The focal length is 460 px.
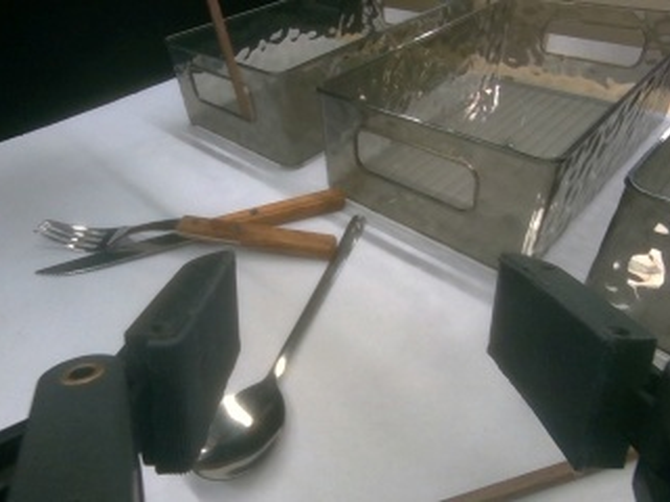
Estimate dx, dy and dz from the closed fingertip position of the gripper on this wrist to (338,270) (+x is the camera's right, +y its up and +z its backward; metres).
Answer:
(-0.004, -0.003, -0.157)

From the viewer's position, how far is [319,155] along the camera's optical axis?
0.368 m

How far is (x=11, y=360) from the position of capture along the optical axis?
234mm

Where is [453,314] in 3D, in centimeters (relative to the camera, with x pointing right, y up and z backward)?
(6.2, -3.4, -24.1)

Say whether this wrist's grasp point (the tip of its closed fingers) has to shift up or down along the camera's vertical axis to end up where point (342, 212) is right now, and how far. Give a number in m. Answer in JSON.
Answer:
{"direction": "up", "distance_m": 0.035}

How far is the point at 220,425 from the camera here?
0.612 ft

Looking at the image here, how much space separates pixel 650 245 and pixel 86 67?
111.7 cm

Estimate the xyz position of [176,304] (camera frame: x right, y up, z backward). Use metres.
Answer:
(-0.028, -0.009, -0.078)

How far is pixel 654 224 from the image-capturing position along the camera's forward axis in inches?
7.29

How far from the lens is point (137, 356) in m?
0.068

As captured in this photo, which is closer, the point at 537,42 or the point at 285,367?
the point at 285,367

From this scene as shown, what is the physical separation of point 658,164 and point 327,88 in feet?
0.612

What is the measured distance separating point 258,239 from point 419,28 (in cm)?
24.8

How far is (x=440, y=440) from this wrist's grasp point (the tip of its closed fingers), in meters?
0.114

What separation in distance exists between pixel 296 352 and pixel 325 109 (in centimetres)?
15.1

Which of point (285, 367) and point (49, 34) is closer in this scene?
point (285, 367)

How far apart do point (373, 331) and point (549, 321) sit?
158mm

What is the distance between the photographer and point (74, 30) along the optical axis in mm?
933

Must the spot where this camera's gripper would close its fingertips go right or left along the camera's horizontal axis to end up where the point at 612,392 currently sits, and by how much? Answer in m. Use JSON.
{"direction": "right", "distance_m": 0.036}

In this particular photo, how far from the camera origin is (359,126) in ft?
0.891

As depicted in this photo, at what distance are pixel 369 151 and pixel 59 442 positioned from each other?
0.246 metres

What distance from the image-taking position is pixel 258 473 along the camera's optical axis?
0.607 feet

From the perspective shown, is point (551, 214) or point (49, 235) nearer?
point (551, 214)

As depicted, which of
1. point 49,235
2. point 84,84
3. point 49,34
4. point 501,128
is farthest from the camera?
point 84,84

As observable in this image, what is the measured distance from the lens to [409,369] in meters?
0.218

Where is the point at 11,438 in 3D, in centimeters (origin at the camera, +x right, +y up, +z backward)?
(-4.5, -2.6, -6.1)

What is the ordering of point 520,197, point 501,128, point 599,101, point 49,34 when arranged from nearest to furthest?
point 520,197 → point 501,128 → point 599,101 → point 49,34
